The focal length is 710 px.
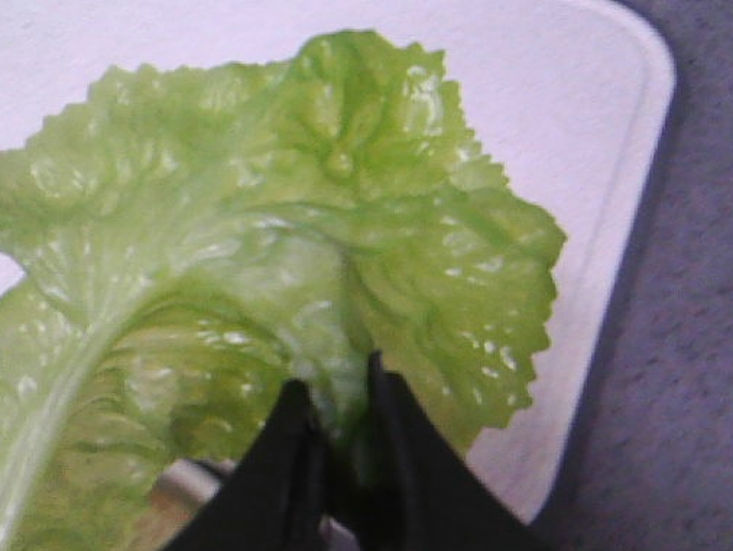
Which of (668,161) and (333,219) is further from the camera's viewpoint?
(668,161)

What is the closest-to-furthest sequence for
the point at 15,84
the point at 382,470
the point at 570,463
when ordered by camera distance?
the point at 382,470, the point at 570,463, the point at 15,84

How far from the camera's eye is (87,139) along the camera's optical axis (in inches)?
5.40

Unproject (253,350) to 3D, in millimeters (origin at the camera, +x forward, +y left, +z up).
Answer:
(123, 20, -13)

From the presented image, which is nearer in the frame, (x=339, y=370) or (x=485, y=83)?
(x=339, y=370)

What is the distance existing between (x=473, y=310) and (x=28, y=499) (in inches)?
3.27

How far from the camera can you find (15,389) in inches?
4.83

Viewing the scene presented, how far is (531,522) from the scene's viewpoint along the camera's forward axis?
8.32 inches

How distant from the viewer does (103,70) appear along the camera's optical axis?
27.4 cm

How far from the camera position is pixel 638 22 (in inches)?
11.54

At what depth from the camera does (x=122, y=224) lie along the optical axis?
0.129 m

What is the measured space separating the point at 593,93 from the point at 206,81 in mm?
183

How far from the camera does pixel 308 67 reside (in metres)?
0.137

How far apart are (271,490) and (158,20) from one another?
0.831 feet

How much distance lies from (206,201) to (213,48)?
0.174 m

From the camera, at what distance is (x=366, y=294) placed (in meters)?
0.129

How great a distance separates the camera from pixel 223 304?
4.83 inches

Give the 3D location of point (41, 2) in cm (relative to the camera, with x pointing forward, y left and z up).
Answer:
(28.7, 13.5, 11.4)

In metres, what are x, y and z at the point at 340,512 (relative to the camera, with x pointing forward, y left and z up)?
(0.091, 0.003, -0.030)

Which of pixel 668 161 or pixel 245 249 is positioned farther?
pixel 668 161

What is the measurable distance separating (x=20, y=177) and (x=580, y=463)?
0.176 metres

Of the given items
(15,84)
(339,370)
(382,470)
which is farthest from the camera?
(15,84)
